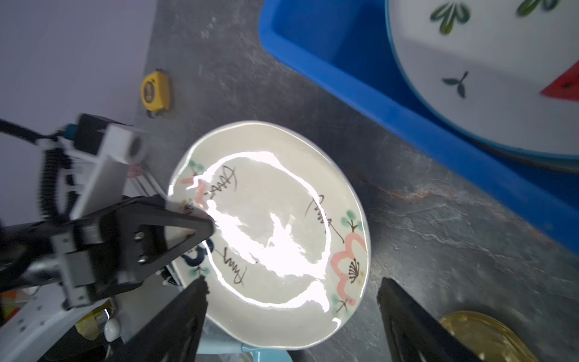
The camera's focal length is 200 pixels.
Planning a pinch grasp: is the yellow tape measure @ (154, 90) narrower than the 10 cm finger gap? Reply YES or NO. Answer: YES.
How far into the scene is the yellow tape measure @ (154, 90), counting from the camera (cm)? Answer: 34.7 cm.
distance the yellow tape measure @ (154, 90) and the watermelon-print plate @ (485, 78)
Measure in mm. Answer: 427 mm.
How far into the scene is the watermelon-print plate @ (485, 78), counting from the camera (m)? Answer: 0.131 m.
